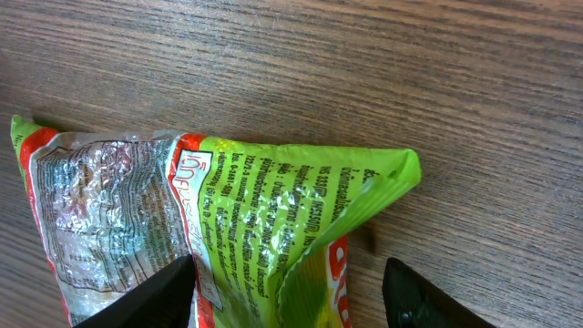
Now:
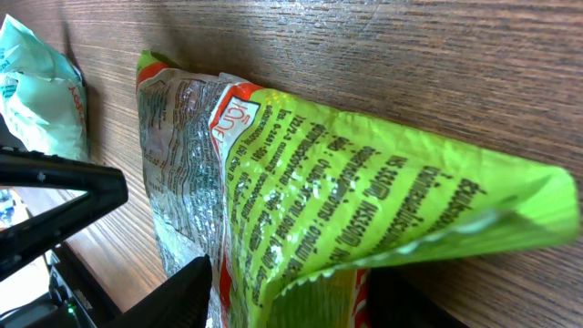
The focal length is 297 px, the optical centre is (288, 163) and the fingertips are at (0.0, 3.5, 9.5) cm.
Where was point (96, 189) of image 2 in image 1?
out of view
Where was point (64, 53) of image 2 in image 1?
out of view
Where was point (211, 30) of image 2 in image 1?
[105, 82]
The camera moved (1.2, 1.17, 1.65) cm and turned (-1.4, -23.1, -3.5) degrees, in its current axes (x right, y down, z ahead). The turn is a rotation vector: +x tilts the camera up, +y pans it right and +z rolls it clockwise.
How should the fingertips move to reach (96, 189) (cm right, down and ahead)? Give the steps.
In image 1: out of view, so can't triangulate
Depth ≈ 13.4 cm
Right of the camera = (x − centre x) × depth / focal length = (96 − 288) × 13.4 / 297 = -8.7 cm
Down from the camera = (y − centre y) × depth / focal length = (189 − 163) × 13.4 / 297 = 1.2 cm
From the fingertips = (right, down, depth) − fingertips = (-8.7, 1.2, 13.4) − (0.0, 3.5, 9.5) = (-8.7, -2.3, 3.9) cm
Is that point where the fingertips would close? no
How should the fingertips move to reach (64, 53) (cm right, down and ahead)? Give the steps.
In image 1: out of view, so can't triangulate
Depth ≈ 22.2 cm
Right of the camera ≈ -17.0 cm
Down from the camera ≈ -8.3 cm
From the fingertips = (right, down, depth) − fingertips = (-17.0, -8.3, 22.2) − (0.0, 3.5, 9.5) = (-17.0, -11.8, 12.7) cm
Is that point where the fingertips would close? no
